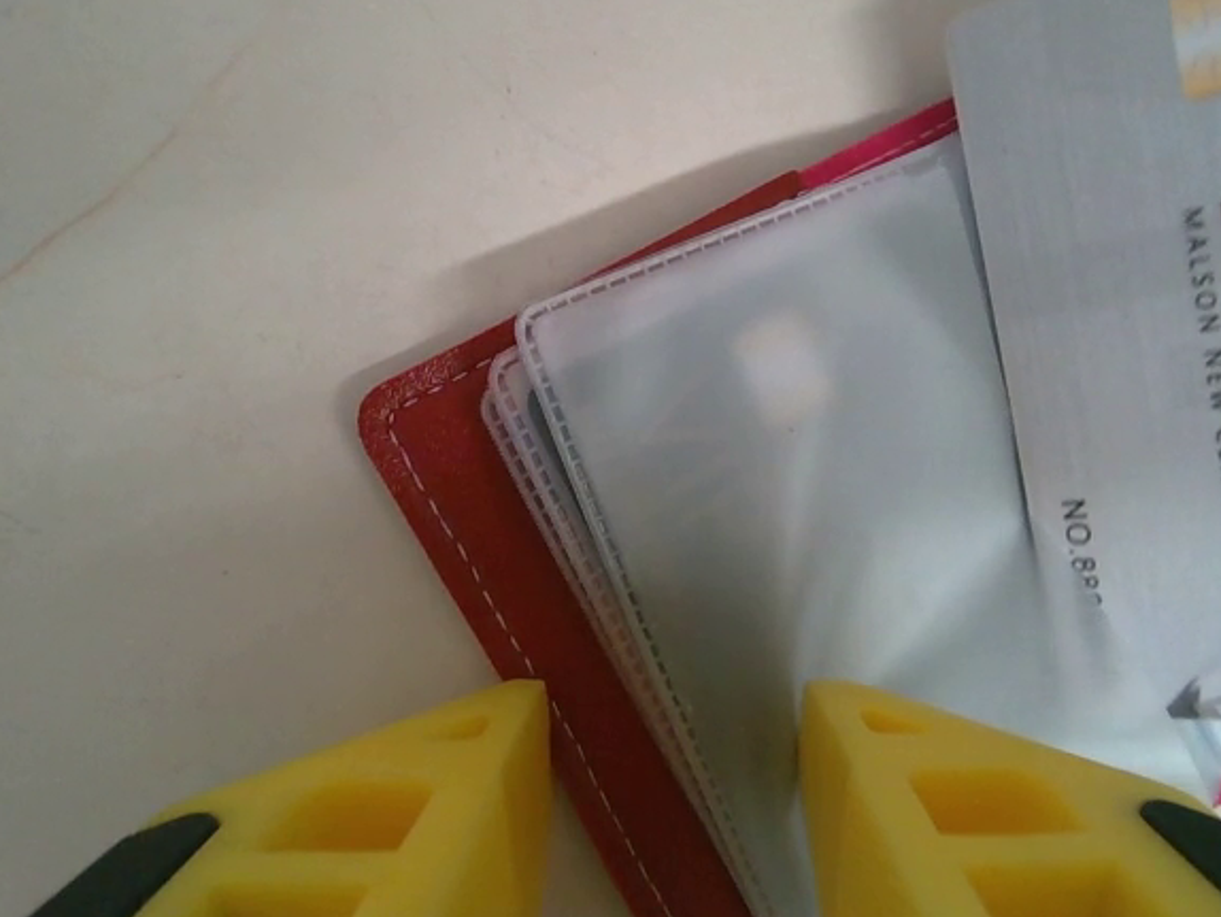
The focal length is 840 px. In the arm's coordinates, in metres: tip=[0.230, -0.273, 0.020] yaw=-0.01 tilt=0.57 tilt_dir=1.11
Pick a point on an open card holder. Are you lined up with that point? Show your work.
Open card holder: pixel (462, 518)
Going straight down, the gripper lands at: (676, 722)
Offset right in the picture ≈ -0.022 m
Offset up in the picture ≈ 0.024 m
Picture right, in the arm's axes = (cos(yaw), sin(yaw)) = (cos(-0.01), sin(-0.01)) = (1.000, -0.010)
Picture up, in the arm's axes = (-sin(yaw), cos(yaw)) = (0.010, 1.000)
Move = offset right × picture right + offset up × picture up = -0.022 × (1.000, -0.010) + 0.024 × (0.010, 1.000) = (-0.022, 0.024) m
Goal = tip + move = (0.230, -0.273) + (-0.022, 0.024) = (0.208, -0.249) m
Length of the move = √((-0.022)² + 0.024²) = 0.033 m
Lined up (within 0.02 m)? 0.033 ≥ 0.02, so no
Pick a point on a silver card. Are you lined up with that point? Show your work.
Silver card: pixel (1132, 328)
Going straight down, the gripper lands at: (676, 722)
Offset right in the picture ≈ 0.047 m
Offset up in the picture ≈ 0.043 m
Picture right, in the arm's axes = (cos(yaw), sin(yaw)) = (cos(-0.01), sin(-0.01)) = (1.000, -0.010)
Picture up, in the arm's axes = (-sin(yaw), cos(yaw)) = (0.010, 1.000)
Move = offset right × picture right + offset up × picture up = 0.047 × (1.000, -0.010) + 0.043 × (0.010, 1.000) = (0.047, 0.043) m
Goal = tip + move = (0.230, -0.273) + (0.047, 0.043) = (0.277, -0.230) m
Length of the move = √(0.047² + 0.043²) = 0.064 m
Lined up (within 0.02 m)? 0.064 ≥ 0.02, so no
